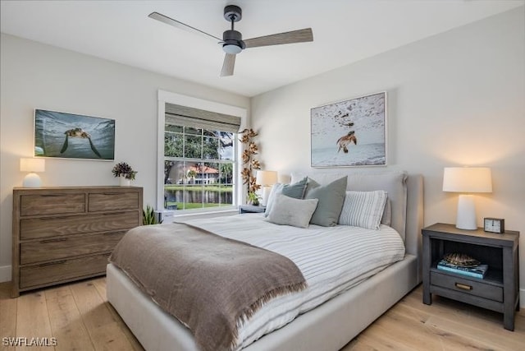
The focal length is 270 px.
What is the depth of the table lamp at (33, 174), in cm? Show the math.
Opposite edges: (32, 157), (32, 187)
Real size ~ 31.1 cm
Size in pixels = 187 - 157 = 30 px
Depth = focal length * real size / size in pixels = 270 * 31.1 / 30 = 279.9 cm
